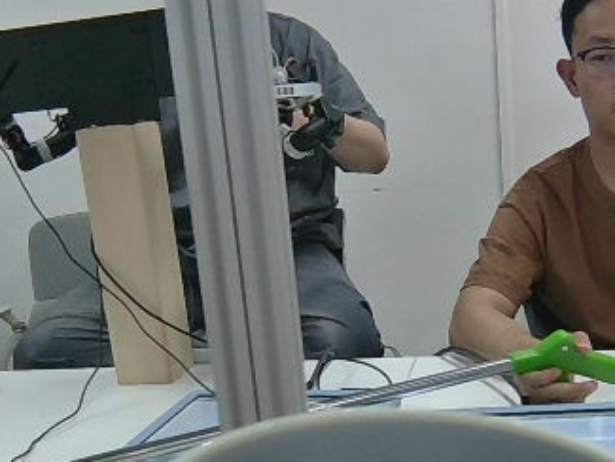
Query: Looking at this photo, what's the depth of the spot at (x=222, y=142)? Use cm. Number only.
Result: 58.9
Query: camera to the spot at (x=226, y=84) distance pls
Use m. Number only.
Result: 0.582
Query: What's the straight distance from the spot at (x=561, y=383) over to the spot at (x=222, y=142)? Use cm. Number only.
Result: 61.6
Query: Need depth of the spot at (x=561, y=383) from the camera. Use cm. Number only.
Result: 102.8
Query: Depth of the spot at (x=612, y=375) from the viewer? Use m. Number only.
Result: 1.033
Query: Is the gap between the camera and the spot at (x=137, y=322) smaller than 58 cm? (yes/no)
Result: No
